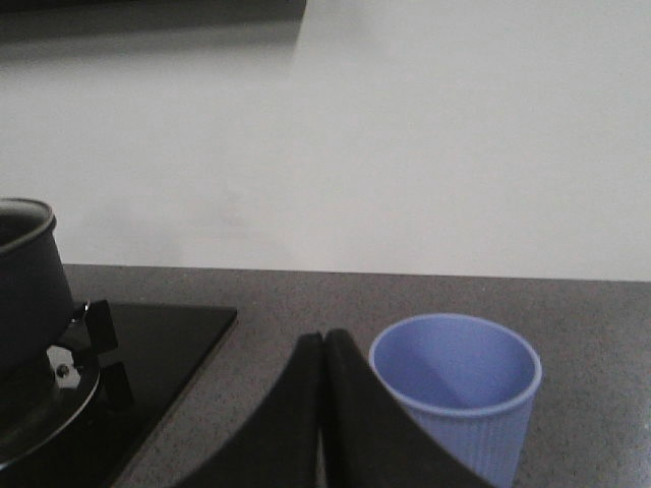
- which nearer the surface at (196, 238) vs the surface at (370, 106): the surface at (370, 106)
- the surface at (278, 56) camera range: 0.506 metres
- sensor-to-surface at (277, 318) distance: 0.501 metres
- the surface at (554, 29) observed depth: 0.449 metres
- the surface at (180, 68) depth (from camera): 0.529 metres
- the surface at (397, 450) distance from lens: 0.068 metres
